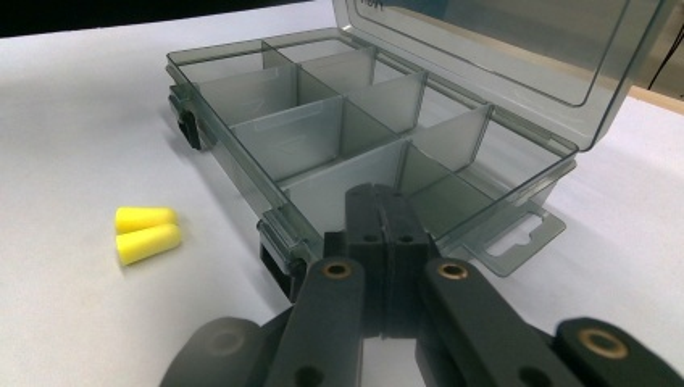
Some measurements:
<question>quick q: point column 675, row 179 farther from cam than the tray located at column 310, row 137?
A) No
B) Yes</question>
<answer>B)</answer>
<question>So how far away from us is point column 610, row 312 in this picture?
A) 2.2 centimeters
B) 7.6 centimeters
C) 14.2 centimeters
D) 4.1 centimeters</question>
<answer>C)</answer>
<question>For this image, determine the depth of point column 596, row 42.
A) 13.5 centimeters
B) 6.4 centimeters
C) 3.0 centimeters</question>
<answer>A)</answer>
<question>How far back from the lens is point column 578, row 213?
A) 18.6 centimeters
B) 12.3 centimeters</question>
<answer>A)</answer>
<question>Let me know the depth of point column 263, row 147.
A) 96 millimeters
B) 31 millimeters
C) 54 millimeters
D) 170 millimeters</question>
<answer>D)</answer>
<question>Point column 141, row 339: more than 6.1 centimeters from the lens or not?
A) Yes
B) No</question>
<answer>A)</answer>
